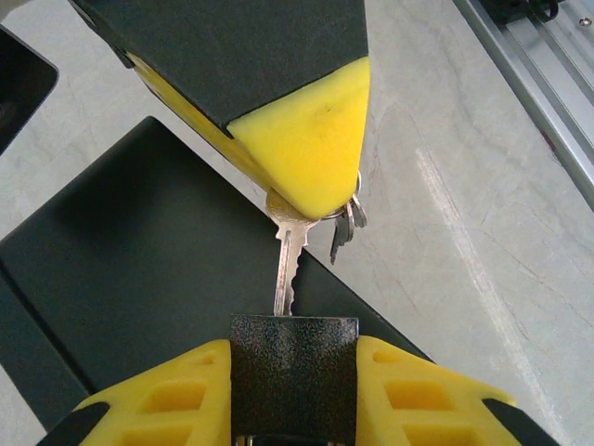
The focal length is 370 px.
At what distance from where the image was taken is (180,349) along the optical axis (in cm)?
10.4

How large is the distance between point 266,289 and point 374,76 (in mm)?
289

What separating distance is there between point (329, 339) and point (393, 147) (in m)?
0.256

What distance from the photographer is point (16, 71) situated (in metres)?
0.100

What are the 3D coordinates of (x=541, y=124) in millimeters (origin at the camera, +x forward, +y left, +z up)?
(305, -211, 85)

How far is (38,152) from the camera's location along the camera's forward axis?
0.345 metres

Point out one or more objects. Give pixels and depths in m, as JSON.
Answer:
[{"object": "key", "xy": [286, 269], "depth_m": 0.099}, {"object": "black padlock", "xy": [293, 372], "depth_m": 0.084}, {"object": "box", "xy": [139, 242], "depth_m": 0.117}, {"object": "bench", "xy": [464, 185], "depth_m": 0.294}]

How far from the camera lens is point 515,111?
0.311 metres

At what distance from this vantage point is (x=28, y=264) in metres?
0.117

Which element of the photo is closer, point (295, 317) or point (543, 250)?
point (295, 317)

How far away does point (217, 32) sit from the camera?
68 millimetres

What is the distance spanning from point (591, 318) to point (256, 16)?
306 mm

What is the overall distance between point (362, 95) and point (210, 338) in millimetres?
76

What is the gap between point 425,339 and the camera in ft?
0.856

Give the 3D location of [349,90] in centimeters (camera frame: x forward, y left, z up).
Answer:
(7.6, -1.2, 2.8)

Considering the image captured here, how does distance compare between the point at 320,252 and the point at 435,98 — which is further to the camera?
the point at 435,98

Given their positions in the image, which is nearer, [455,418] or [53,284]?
[455,418]

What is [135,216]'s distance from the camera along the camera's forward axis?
0.395ft
